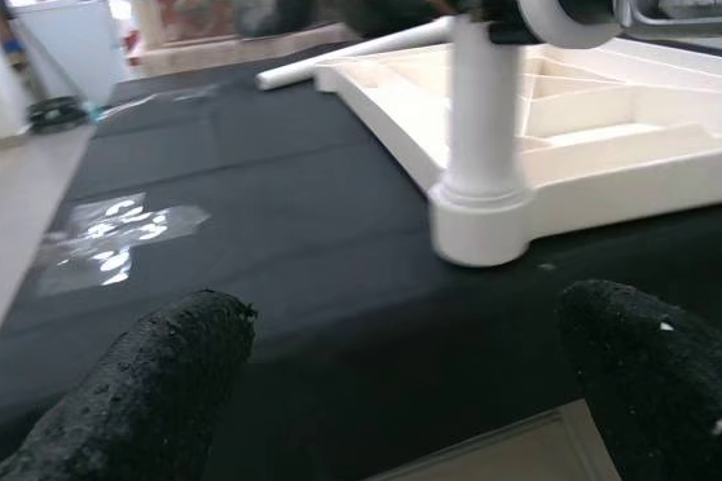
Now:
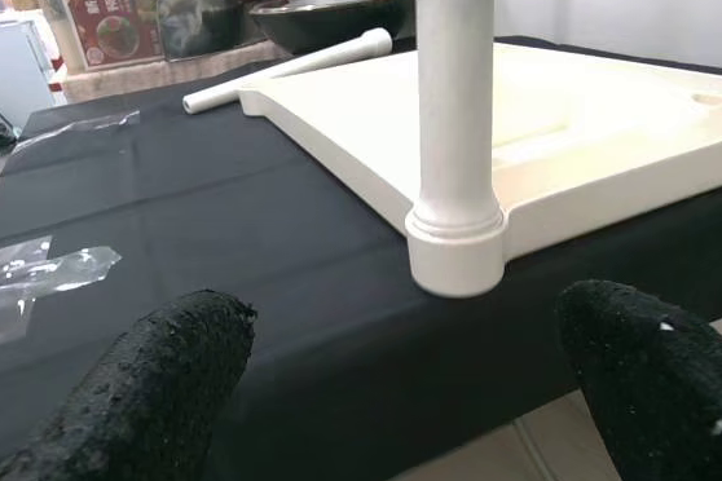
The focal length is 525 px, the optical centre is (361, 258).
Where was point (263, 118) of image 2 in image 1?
[334, 95]
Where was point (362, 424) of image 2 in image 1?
[437, 386]
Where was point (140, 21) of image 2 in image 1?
[216, 0]
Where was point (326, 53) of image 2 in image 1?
[398, 37]
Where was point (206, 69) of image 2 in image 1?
[276, 49]
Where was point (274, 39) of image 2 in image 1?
[346, 21]
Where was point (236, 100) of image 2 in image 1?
[309, 77]
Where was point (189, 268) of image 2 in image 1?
[274, 229]
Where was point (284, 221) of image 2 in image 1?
[363, 192]
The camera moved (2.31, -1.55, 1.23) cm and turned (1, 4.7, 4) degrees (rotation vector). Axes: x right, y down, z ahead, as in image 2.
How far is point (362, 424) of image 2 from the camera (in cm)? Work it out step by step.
In image 1: (437, 386)
Lens distortion: small
Corrected for the turn = (437, 386) rotated by (-1, -4.7, -4) degrees = (403, 390)
Shift in x = 403 - 362 = 41 px
Pixels from centre = 403 - 361 = 42 px
Depth = (focal length * move right - pixels from centre * move ahead) / shift = (525 * 2.31 - 42 * 1.23) / 41 = (1212.75 - 51.66) / 41 = 1161.09 / 41 = 28.3 cm
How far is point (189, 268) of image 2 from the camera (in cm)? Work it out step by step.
In image 1: (274, 229)
Lens distortion: small
Corrected for the turn = (274, 229) rotated by (-1, -4.7, -4) degrees = (228, 246)
Shift in x = 228 - 189 = 39 px
Pixels from centre = 228 - 361 = -133 px
Depth = (focal length * move right - pixels from centre * move ahead) / shift = (525 * 2.31 - (-133) * 1.23) / 39 = (1212.75 - (-163.59)) / 39 = 1376.34 / 39 = 35.3 cm
